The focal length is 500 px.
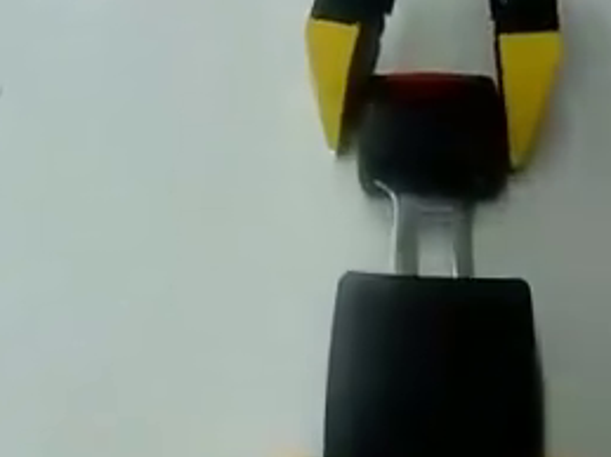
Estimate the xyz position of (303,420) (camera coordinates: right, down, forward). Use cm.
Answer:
(-0.2, 5.4, 13.5)

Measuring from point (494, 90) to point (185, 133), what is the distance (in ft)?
0.428

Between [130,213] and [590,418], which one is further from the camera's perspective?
[130,213]

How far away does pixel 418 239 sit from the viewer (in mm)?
162

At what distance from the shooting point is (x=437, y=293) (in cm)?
11.4

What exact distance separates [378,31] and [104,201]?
0.130m

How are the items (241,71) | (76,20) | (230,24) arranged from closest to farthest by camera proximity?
1. (241,71)
2. (230,24)
3. (76,20)

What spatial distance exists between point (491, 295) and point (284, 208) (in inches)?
3.52

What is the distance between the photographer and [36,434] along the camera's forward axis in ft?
0.478

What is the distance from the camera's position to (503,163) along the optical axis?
0.159 metres

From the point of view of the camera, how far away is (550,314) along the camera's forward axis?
0.137m

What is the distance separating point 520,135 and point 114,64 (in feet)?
0.735

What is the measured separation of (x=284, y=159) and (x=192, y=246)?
0.049 meters

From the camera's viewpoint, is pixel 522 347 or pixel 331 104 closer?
pixel 522 347

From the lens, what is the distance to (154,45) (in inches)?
10.57

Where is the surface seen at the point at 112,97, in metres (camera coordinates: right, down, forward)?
(-0.105, -0.067, 0.245)

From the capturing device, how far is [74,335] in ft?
0.544

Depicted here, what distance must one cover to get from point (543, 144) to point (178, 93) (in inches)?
6.65

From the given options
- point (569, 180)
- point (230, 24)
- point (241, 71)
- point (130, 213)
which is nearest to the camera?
point (569, 180)

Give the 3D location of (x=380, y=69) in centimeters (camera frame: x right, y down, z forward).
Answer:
(3.2, -7.2, 21.7)

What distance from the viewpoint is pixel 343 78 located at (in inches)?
6.83

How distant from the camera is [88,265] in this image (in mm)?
183

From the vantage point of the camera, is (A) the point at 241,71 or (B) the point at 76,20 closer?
(A) the point at 241,71
